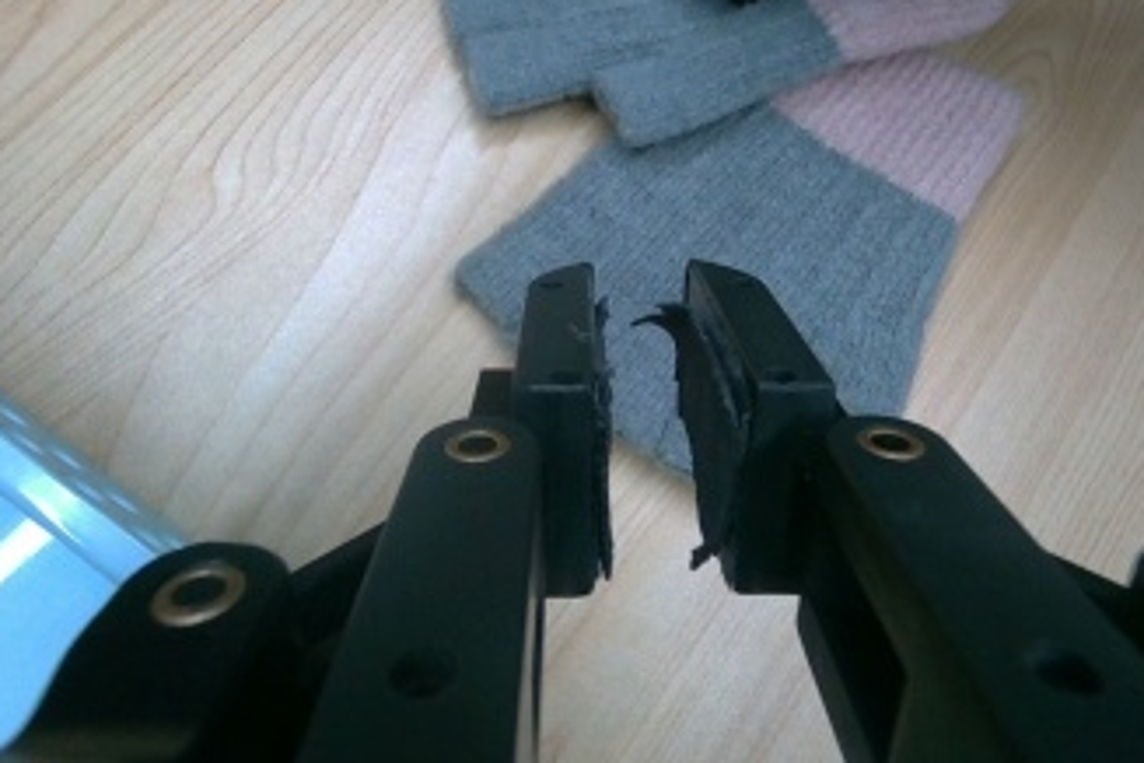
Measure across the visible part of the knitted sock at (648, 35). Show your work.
Real size ≈ 15.9 cm
Edges: (456, 35), (960, 35)
Size in the image = 960 - 456 = 504 px
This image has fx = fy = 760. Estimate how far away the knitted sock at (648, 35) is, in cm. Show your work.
Depth = focal length * real size / size in the image = 760 * 15.9 / 504 = 24.0 cm
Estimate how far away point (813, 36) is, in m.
0.225
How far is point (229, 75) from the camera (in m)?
0.210
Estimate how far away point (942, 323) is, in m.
0.217
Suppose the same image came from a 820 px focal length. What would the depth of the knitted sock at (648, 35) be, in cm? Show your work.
Depth = focal length * real size / size in the image = 820 * 15.9 / 504 = 25.9 cm
